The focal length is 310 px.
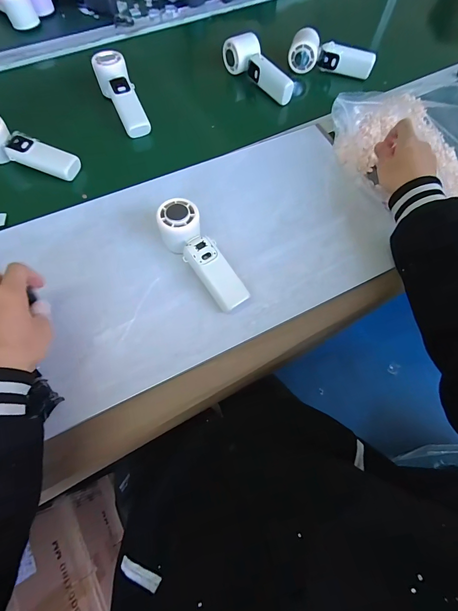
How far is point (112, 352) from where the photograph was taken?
15.20 inches

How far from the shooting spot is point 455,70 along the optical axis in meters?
0.651

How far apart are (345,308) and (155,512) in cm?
36.5

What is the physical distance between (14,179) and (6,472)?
1.549ft

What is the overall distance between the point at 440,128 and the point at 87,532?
3.466 ft

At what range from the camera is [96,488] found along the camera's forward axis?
0.738 meters

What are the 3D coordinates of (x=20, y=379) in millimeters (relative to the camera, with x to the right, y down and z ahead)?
(-186, 66, 275)

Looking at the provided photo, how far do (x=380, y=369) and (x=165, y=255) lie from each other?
101.0 cm

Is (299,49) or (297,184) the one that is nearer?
(297,184)

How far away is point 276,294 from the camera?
427 mm

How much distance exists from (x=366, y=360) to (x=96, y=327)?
40.80 inches

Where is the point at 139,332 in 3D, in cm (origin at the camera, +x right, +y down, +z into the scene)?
(-11.6, 3.5, 40.0)

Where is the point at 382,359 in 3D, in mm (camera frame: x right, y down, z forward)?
(572, 201, 1151)

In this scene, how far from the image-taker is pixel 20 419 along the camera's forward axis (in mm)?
263

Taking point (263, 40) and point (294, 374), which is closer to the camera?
point (263, 40)

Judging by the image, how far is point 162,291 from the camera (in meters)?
0.423

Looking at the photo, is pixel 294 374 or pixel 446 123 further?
pixel 294 374

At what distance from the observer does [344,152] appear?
50.9cm

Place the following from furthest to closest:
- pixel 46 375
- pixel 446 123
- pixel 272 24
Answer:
pixel 272 24 → pixel 446 123 → pixel 46 375

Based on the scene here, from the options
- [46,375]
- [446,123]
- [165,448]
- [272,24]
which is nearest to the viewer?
[46,375]

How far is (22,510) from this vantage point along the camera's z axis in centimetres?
25.1

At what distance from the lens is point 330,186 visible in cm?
49.9

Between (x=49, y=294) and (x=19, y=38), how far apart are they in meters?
0.660
